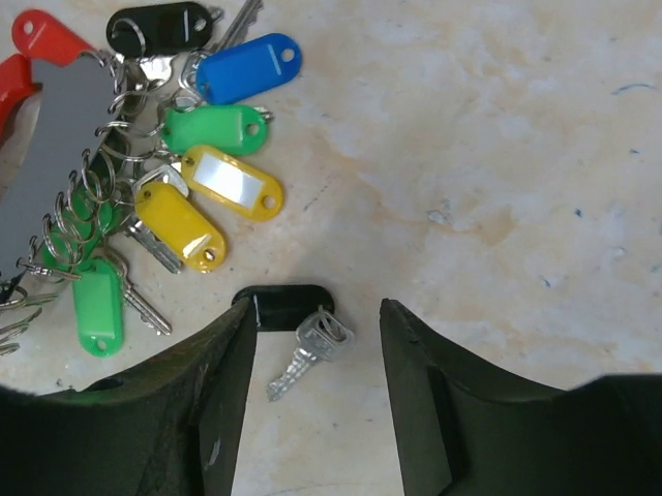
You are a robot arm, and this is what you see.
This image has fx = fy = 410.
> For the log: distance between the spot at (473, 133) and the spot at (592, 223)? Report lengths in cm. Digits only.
6.8
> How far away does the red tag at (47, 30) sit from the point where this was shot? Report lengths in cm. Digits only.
18.4
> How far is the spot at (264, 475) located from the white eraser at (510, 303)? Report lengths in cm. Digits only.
Not in view
